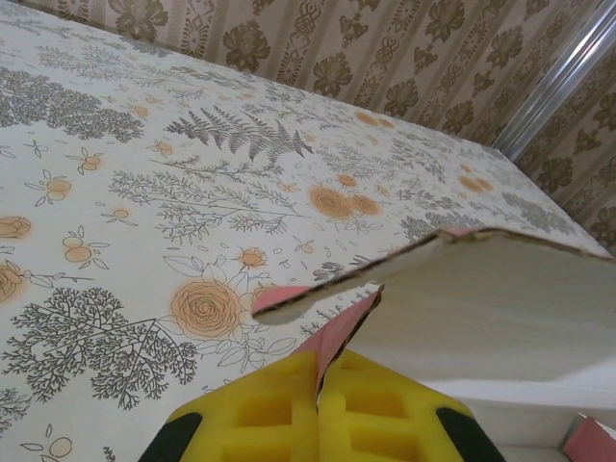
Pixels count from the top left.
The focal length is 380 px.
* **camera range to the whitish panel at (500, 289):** 8.6cm.
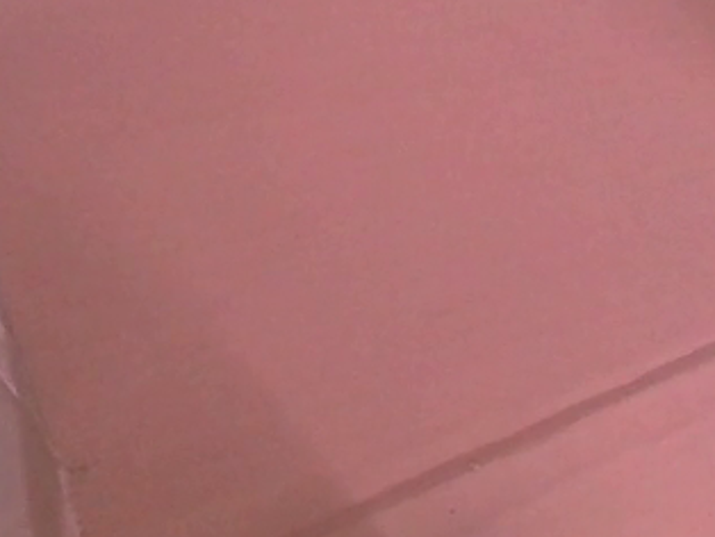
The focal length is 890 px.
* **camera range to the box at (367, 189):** 13.0cm.
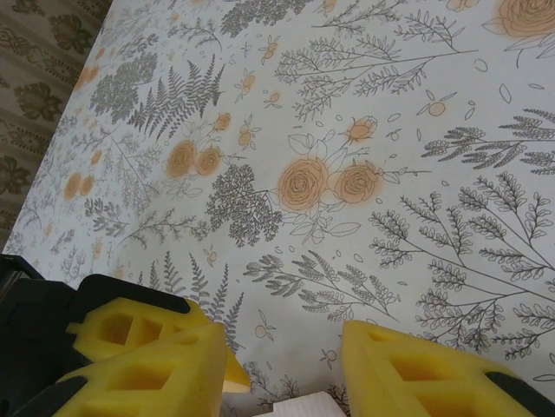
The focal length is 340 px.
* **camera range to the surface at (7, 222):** 57.7cm.
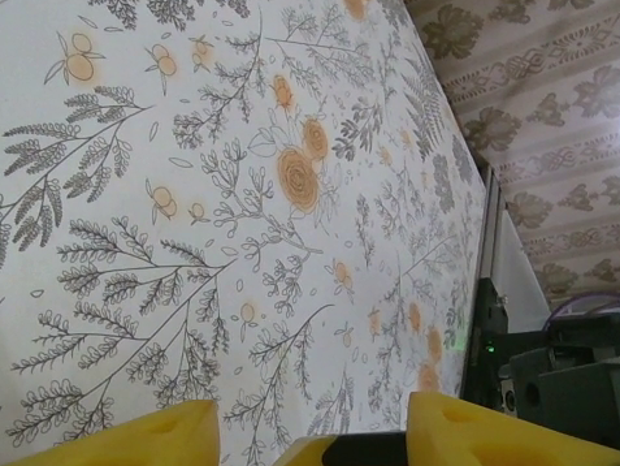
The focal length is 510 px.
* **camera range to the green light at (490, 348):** 48.0cm.
